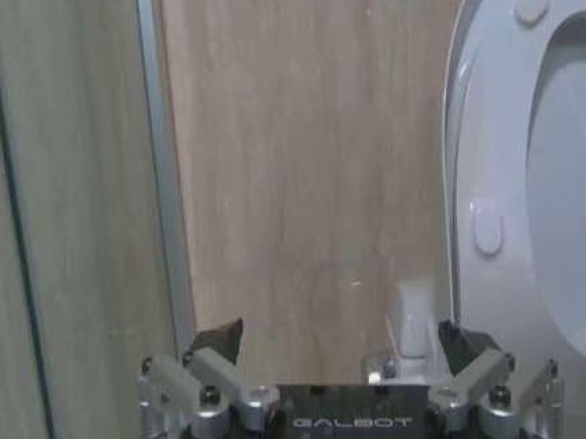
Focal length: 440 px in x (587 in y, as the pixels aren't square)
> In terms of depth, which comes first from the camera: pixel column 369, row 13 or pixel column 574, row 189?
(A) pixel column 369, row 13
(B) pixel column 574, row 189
B
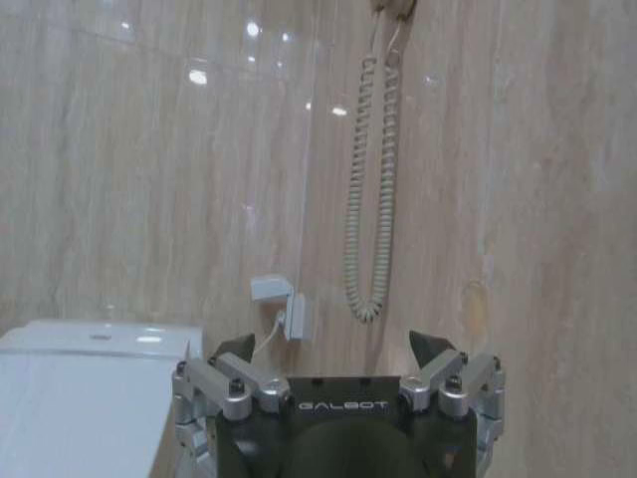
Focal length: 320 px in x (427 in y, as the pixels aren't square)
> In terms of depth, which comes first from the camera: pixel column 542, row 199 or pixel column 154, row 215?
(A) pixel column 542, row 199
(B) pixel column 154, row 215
A
